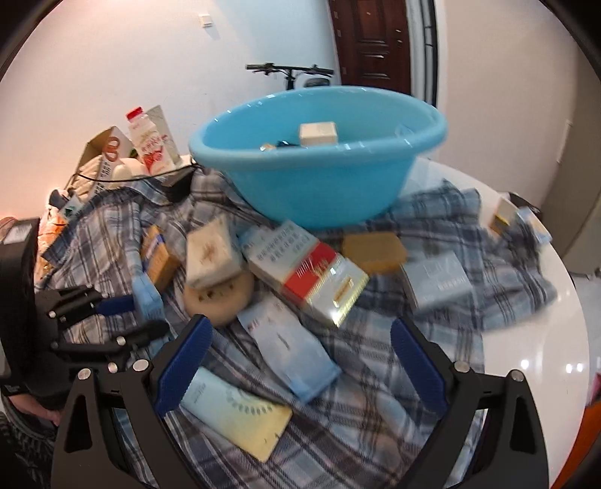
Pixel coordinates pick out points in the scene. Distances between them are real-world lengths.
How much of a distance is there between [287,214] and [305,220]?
0.063 feet

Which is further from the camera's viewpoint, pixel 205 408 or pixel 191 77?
pixel 191 77

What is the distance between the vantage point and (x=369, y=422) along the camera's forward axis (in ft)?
0.443

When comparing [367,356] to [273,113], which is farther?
[273,113]

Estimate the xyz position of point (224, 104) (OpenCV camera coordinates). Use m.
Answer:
(-0.447, -0.877, 1.120)

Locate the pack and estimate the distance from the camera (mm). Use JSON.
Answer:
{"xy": [146, 293], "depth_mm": 159}

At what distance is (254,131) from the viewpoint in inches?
12.90

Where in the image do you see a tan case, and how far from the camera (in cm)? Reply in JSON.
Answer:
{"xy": [375, 248], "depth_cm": 21.2}

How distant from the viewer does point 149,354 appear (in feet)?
0.527

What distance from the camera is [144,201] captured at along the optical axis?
359mm

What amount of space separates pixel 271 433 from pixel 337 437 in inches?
2.01

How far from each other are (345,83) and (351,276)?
4123mm

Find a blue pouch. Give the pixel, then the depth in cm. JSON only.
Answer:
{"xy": [289, 350], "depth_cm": 16.5}

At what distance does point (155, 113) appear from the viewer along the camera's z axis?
0.396 m

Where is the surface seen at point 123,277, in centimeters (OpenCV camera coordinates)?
(-24.9, 3.6, 25.4)

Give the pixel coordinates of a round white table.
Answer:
[544, 338]

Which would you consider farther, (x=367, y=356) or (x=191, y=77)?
(x=191, y=77)

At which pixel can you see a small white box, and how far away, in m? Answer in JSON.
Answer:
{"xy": [317, 133], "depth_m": 0.310}

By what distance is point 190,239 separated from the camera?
24.2 centimetres

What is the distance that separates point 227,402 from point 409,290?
180mm

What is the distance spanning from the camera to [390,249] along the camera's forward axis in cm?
21.0

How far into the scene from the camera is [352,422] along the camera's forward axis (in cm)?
13.8
